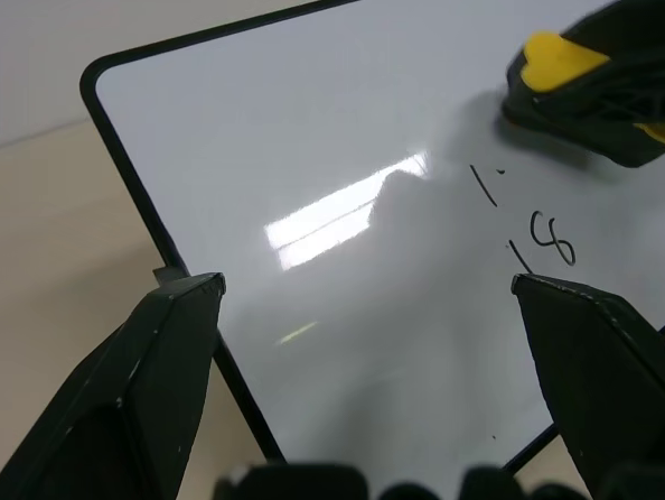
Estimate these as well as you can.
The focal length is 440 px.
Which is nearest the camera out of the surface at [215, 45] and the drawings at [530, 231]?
The surface at [215, 45]
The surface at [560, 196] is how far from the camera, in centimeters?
Roughly 18.4 centimeters
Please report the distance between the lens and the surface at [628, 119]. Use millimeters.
Roughly 147 millimeters
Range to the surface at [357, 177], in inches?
Roughly 6.2 inches
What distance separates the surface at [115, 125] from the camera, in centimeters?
Roughly 13.3 centimeters
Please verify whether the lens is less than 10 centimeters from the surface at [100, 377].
Yes
